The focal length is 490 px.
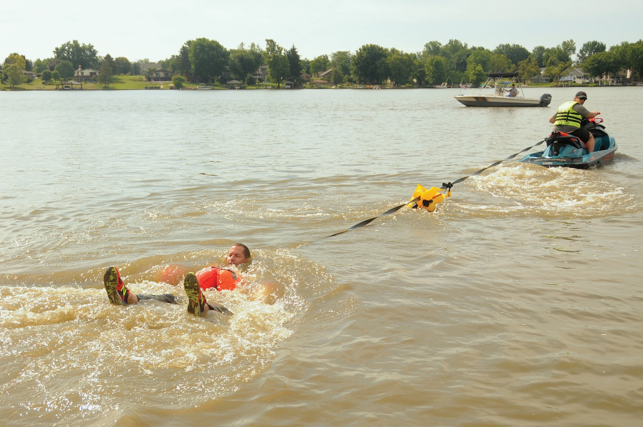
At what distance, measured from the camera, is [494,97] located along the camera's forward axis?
135ft

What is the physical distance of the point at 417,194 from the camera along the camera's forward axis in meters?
8.30

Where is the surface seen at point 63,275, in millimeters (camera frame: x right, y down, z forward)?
(-3182, 760, 6027)

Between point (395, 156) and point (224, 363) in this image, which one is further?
point (395, 156)

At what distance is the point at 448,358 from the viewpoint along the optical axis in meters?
3.93

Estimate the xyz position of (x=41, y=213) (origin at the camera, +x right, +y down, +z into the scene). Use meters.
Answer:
(-5.06, 0.00, 8.84)

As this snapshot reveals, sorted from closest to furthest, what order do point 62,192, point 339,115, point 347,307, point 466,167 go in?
1. point 347,307
2. point 62,192
3. point 466,167
4. point 339,115

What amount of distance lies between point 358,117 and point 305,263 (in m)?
28.9

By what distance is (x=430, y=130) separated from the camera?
24.9 metres

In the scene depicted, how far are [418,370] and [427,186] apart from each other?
25.4 ft

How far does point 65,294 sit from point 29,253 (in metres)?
1.99

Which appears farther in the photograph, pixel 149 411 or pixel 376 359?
pixel 376 359

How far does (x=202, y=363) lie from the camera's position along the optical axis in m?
3.83

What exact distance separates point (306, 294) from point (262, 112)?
122 feet

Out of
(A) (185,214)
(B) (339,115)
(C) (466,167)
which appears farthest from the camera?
(B) (339,115)

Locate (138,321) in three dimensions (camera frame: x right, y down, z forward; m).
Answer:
(-1.70, 1.00, 4.54)

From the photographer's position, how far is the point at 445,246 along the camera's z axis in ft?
22.2

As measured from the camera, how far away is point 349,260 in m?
6.39

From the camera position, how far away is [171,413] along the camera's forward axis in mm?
3213

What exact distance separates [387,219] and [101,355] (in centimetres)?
530

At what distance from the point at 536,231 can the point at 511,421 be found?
4.82 meters

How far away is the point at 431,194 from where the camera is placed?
8.26 meters

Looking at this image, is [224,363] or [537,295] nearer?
[224,363]
